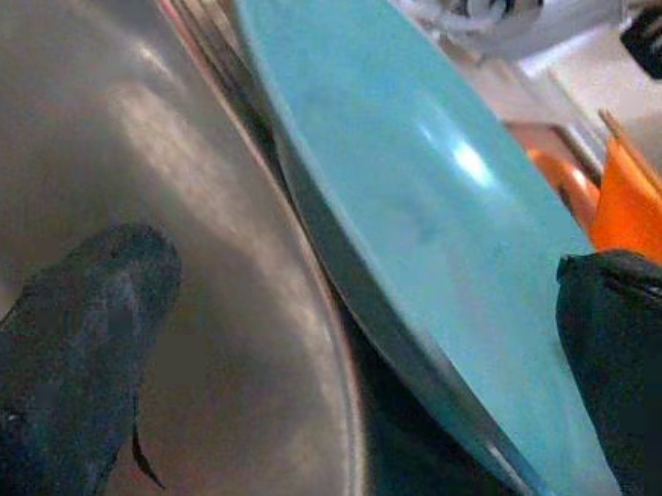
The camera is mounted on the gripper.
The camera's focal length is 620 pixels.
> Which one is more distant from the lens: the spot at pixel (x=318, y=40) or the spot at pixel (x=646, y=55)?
The spot at pixel (x=646, y=55) is the farther one.
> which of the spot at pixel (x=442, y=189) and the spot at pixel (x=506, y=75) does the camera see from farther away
It's the spot at pixel (x=506, y=75).
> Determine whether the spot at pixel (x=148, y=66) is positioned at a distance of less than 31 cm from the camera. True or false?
True.
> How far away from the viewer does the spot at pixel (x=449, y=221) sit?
Close to 24.5 cm.
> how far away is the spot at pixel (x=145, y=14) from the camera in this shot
I'd say 20.0 cm.
